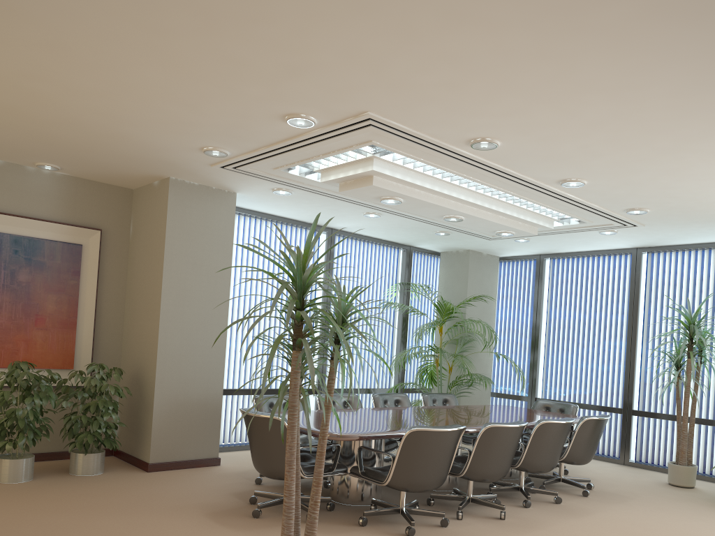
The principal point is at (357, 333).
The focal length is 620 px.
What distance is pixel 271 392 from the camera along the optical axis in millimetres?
8087

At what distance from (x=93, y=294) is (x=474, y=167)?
4266 millimetres

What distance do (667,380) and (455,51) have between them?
6572mm

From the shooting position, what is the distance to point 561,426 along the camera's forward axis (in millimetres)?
5864

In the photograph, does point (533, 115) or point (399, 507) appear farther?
point (399, 507)

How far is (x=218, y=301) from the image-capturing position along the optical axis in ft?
22.2

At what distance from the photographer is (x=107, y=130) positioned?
4.96m

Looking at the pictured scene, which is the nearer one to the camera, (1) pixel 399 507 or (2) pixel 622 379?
(1) pixel 399 507

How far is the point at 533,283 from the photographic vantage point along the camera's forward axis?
998cm

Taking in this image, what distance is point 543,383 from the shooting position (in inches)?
382

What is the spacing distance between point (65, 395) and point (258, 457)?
2355mm

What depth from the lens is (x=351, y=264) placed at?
905cm

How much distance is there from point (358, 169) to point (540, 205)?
7.26ft

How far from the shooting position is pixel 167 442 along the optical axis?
6.42 meters

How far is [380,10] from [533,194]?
3.57 metres

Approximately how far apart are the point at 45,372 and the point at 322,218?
3.73 m

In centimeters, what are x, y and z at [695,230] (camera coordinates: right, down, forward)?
(399, -121, 726)

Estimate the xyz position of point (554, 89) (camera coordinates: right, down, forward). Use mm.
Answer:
(1171, -1448, 3655)

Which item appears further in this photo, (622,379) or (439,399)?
(622,379)

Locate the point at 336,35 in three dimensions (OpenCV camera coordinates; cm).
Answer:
(-11, -154, 318)

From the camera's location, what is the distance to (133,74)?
383cm

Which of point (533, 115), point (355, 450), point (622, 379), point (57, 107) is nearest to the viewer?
point (533, 115)

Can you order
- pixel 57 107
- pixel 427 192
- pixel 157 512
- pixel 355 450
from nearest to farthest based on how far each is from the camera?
pixel 57 107
pixel 157 512
pixel 355 450
pixel 427 192
